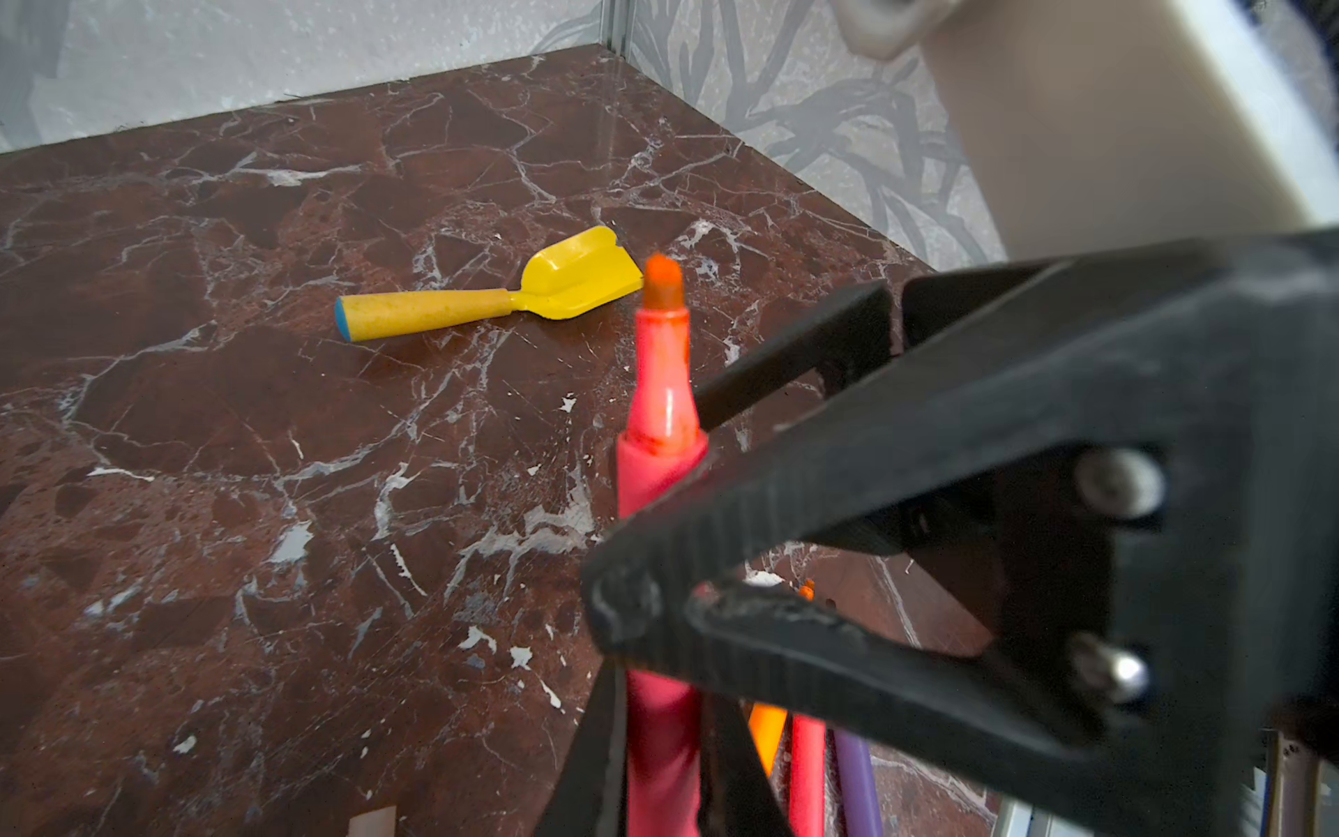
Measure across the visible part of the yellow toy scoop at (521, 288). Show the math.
Physical size ≈ 19.9 cm
Opposite edges: (345, 337), (630, 258)
Size in pixels = sqrt((630 - 345)^2 + (337 - 258)^2) = 296 px
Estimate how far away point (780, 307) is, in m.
0.412
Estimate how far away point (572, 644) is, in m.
0.235
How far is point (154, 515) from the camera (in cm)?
22.7
